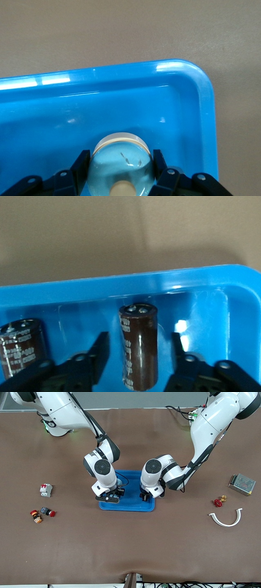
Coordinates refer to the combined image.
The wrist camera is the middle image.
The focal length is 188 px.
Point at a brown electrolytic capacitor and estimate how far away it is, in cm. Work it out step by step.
Position in the image: (138, 353)
Opposite edges: (123, 347), (157, 347)
Apparent span = 157 − 123 = 34 px
True span ≈ 2.4 cm
Distance = focal length × true span ÷ apparent span = 188 × 2.4 ÷ 34 = 13.3 cm
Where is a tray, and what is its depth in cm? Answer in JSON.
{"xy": [188, 276], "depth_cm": 11.8}
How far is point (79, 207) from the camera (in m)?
0.14
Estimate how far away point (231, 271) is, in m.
0.12
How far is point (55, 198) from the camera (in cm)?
13.9
